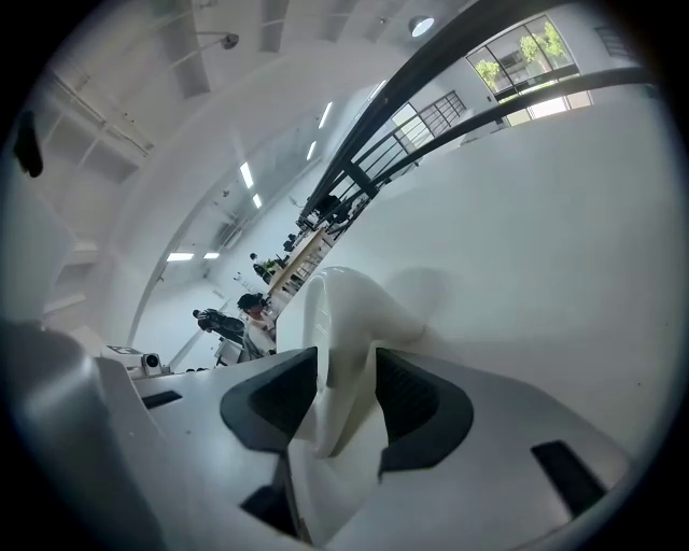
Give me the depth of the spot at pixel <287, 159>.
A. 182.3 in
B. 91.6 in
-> A. 182.3 in
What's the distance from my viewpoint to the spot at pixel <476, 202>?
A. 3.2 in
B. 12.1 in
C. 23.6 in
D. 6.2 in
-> D. 6.2 in
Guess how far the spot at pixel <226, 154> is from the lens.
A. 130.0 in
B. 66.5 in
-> B. 66.5 in
